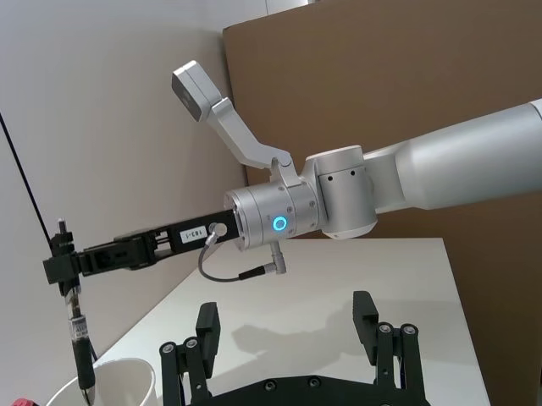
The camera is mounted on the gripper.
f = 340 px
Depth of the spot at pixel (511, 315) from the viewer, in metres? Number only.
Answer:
0.758
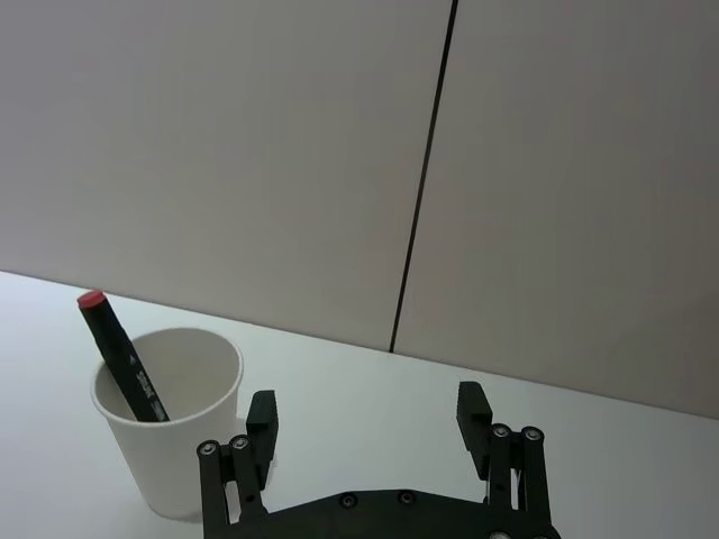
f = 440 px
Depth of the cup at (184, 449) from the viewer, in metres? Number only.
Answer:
0.260
